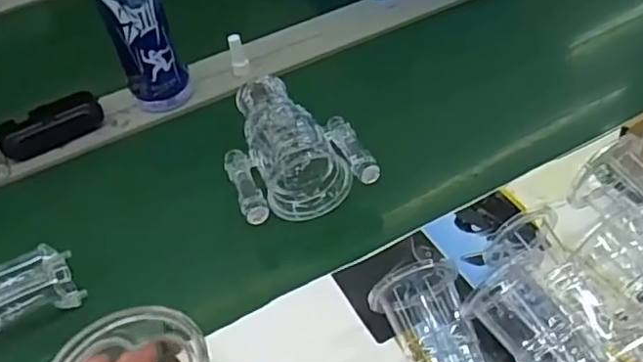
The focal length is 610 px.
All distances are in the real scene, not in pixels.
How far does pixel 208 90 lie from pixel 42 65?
39.4 cm

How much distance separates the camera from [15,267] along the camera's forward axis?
1.771 ft

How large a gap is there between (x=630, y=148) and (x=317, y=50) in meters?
0.441

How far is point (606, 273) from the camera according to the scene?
0.474 meters

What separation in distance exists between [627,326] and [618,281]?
3.6 cm

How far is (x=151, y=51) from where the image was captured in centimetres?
67.8

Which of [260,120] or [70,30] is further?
[70,30]

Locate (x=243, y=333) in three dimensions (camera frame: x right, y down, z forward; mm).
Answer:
(-64, 126, 509)

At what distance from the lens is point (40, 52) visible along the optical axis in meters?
0.989

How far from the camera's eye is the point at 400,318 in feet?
1.507

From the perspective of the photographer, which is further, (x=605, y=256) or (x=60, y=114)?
(x=60, y=114)

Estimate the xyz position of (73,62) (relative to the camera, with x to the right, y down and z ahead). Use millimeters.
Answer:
(-390, -186, 1007)

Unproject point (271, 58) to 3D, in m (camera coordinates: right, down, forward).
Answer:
(-0.061, -0.151, 0.774)

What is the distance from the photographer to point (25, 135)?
2.267 feet

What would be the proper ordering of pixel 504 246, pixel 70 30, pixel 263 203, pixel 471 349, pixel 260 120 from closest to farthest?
pixel 471 349, pixel 504 246, pixel 263 203, pixel 260 120, pixel 70 30

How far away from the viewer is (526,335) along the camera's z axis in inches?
16.66

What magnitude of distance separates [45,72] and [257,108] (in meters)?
0.519

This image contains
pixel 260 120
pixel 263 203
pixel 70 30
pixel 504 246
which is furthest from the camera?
pixel 70 30

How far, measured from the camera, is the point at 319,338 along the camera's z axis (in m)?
0.515

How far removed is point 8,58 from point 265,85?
1.725 ft

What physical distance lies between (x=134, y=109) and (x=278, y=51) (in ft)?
0.615

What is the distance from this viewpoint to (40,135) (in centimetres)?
69.5

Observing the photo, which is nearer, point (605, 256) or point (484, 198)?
point (605, 256)
